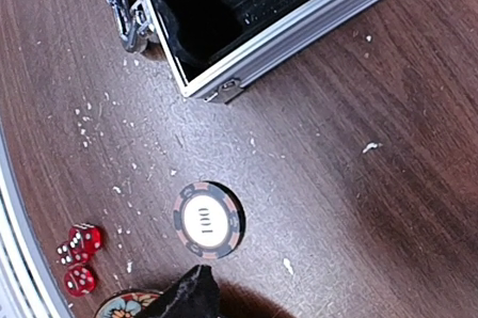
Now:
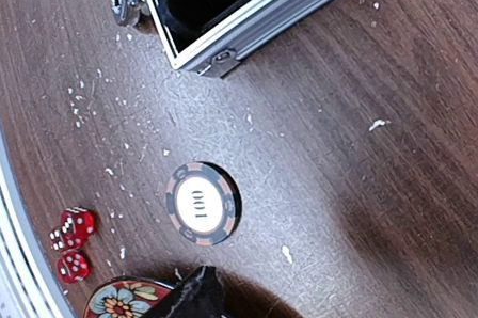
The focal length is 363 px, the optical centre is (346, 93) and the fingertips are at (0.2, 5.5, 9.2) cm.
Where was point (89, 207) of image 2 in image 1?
[96, 223]
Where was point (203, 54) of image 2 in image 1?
[211, 84]
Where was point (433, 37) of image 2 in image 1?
[421, 67]
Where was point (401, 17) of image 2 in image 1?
[391, 49]
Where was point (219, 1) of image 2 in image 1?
[223, 32]
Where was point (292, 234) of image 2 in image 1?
[293, 247]
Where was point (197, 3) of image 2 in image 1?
[204, 35]
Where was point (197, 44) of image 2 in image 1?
[206, 74]
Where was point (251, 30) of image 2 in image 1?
[255, 62]
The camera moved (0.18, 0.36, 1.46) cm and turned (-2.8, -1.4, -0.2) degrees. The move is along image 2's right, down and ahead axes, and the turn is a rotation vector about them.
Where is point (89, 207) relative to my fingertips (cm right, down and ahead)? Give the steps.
In image 1: (96, 223)
Lens distortion: noticeable, but triangulation still works here
With the camera's turn undone = (96, 223) rotated by (2.8, 1.4, 0.2) degrees = (112, 201)
Parallax in x = 112 - 89 = 23 px
Pixels from centre = 112 - 346 = -234 px
Depth = (focal length * move right - pixels from centre * move ahead) / parallax = (363 * 0.18 - (-234) * 1.46) / 23 = (65.34 - (-341.64)) / 23 = 406.98 / 23 = 17.7 cm
Right of the camera ≈ -15.9 cm
Down from the camera ≈ 7.0 cm
From the fingertips = (right, down, depth) - fingertips = (-15.9, 7.0, 17.7) - (0.2, 5.5, 9.2) = (-16.1, 1.5, 8.5) cm
Would closing now pinch that exact spot? no
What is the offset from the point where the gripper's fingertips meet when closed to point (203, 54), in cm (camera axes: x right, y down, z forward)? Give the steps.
In image 1: (211, 84)
Lens distortion: small
With the camera's turn undone = (211, 84) rotated by (2.8, 1.4, 0.2) degrees = (221, 66)
Parallax in x = 221 - 203 = 18 px
Pixels from centre = 221 - 346 = -125 px
Depth = (focal length * move right - pixels from centre * move ahead) / parallax = (363 * 0.18 - (-125) * 1.46) / 18 = (65.34 - (-182.5)) / 18 = 247.84 / 18 = 13.8 cm
Right of the camera ≈ -5.7 cm
Down from the camera ≈ -1.5 cm
From the fingertips = (right, down, depth) - fingertips = (-5.7, -1.5, 13.8) - (0.2, 5.5, 9.2) = (-5.9, -7.0, 4.6) cm
Would closing now pinch that exact spot? no
